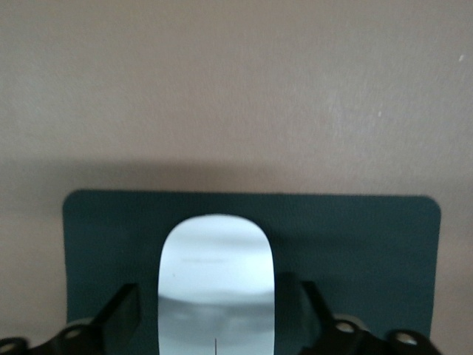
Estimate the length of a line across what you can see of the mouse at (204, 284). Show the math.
Real size: about 5.9 cm
Endpoints: (158, 284), (274, 284)
Size in the image = 274 - 158 = 116 px
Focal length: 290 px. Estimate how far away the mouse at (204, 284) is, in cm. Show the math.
Depth = focal length * real size / size in the image = 290 * 5.9 / 116 = 14.8 cm
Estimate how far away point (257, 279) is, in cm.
14.5
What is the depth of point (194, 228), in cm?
14.7
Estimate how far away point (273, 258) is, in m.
0.159
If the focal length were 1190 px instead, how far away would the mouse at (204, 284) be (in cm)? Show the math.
Depth = focal length * real size / size in the image = 1190 * 5.9 / 116 = 60.5 cm
